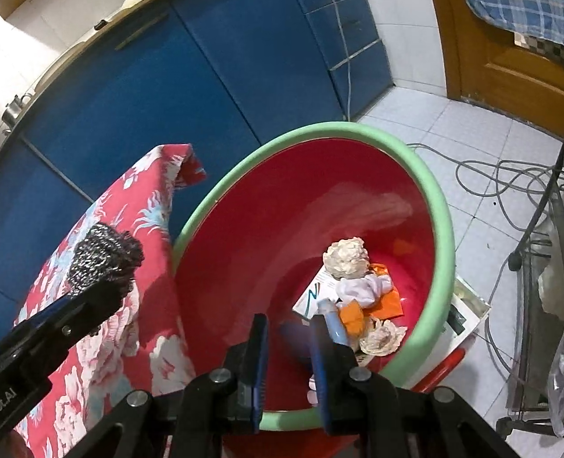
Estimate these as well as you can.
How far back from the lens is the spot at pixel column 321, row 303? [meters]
approximately 0.365 m

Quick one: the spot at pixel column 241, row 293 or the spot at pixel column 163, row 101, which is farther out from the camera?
the spot at pixel column 163, row 101

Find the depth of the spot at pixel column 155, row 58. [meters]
approximately 0.522 m

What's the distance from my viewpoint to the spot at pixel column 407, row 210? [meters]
approximately 0.228 m

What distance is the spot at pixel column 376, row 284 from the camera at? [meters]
approximately 0.347 m

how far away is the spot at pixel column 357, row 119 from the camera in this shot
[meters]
approximately 1.076 m

